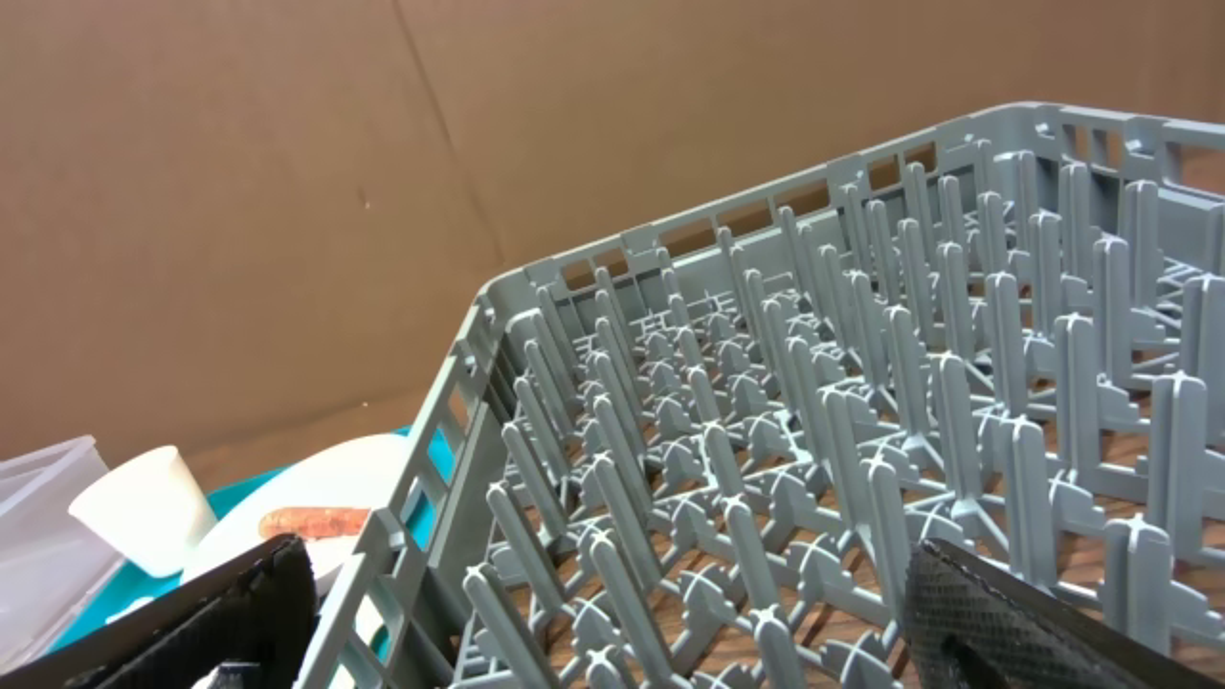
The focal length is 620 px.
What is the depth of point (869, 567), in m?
0.279
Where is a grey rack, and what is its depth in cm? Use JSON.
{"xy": [845, 356], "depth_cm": 43.1}
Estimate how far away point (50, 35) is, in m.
0.537
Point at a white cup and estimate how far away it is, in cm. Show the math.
Pixel: (142, 506)
Opposite edges: (110, 471), (199, 540)
Size in the image = sqrt((199 - 110)^2 + (540 - 471)^2) = 113 px
Real size ≈ 8.9 cm
Distance = focal length * real size / size in the image = 620 * 8.9 / 113 = 48.8 cm
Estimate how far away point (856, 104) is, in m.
0.533
